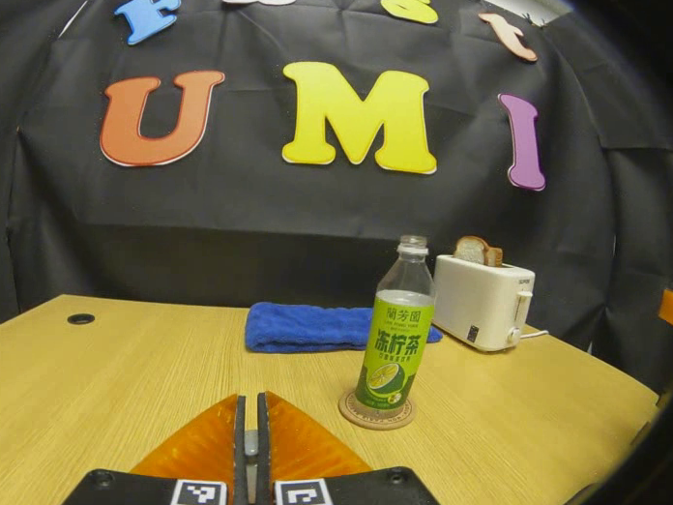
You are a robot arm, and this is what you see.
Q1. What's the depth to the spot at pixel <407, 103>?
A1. Estimated at 664 mm.

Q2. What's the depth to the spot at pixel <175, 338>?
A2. The camera is 426 mm from the spot at pixel <175, 338>.

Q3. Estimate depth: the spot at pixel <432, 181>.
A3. Close to 677 mm.

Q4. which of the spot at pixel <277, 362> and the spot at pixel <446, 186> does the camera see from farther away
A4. The farther one is the spot at pixel <446, 186>.

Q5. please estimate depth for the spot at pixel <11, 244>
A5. Maybe 450 mm.

